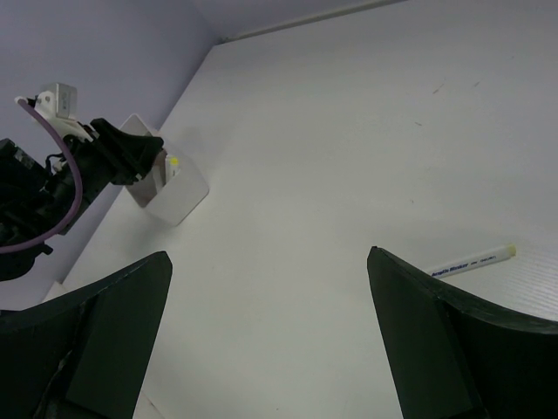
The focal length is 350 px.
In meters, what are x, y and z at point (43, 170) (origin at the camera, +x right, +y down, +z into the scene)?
(-0.285, -0.050, 0.409)

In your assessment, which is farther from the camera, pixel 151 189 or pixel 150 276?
pixel 151 189

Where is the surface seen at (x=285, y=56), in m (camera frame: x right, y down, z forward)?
(0.010, -0.301, 0.665)

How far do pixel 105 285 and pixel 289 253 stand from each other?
335 mm

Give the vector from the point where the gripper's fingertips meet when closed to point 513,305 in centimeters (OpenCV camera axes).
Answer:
(19.2, 5.5, 12.5)

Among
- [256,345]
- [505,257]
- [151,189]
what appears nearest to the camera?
[505,257]

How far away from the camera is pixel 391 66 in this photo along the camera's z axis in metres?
0.484

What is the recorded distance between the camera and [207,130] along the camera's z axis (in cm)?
70.0

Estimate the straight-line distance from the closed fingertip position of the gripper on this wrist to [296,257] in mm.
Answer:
274

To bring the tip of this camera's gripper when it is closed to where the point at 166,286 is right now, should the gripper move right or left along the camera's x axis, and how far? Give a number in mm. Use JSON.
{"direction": "left", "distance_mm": 42}

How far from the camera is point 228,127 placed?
65.7 cm

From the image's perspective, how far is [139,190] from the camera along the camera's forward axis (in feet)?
1.908

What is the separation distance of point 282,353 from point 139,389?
275 mm

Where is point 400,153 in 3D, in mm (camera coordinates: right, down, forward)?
(141, -69, 405)

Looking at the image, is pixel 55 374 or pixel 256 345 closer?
pixel 55 374

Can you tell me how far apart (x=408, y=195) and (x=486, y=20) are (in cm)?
25.7

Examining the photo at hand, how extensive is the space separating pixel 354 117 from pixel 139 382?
1.426ft

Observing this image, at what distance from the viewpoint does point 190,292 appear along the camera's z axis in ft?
1.632

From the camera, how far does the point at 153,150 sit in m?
0.538

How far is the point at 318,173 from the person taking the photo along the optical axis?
0.465m

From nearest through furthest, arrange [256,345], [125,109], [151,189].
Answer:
[256,345]
[151,189]
[125,109]

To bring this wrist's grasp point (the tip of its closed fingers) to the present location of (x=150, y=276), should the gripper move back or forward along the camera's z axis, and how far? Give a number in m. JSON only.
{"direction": "back", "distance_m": 0.023}

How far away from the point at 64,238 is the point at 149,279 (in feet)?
2.535

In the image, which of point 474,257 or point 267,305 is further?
point 267,305

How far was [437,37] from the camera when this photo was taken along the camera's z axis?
1.507ft

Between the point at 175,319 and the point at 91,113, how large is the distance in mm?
522

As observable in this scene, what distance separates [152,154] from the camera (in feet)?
1.754
